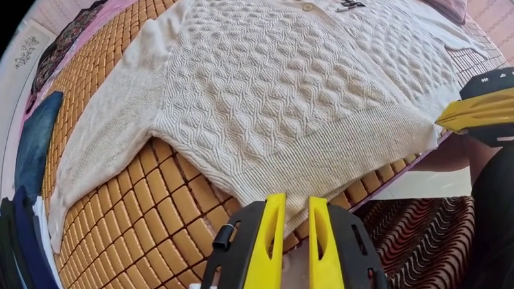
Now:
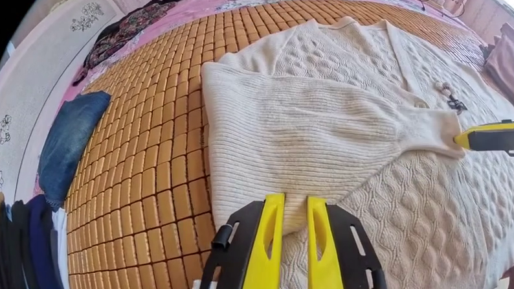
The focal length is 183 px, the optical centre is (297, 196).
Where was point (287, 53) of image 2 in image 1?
[194, 6]
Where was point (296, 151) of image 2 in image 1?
[198, 58]
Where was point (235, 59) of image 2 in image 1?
[155, 23]
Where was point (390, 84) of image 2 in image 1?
[281, 1]
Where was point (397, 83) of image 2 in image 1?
[290, 0]
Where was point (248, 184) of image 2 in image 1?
[165, 88]
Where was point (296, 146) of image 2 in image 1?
[198, 56]
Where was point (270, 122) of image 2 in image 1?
[180, 50]
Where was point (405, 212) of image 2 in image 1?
[292, 71]
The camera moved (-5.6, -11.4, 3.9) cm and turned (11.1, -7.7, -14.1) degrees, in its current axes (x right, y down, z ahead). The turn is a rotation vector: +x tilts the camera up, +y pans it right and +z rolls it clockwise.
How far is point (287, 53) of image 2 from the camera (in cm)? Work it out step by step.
Match in image 1: (194, 6)
Lens distortion: too large to triangulate
Estimated depth ≈ 22.9 cm
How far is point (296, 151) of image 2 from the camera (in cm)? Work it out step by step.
Match in image 1: (198, 58)
Lens distortion: too large to triangulate
Estimated depth ≈ 17.6 cm
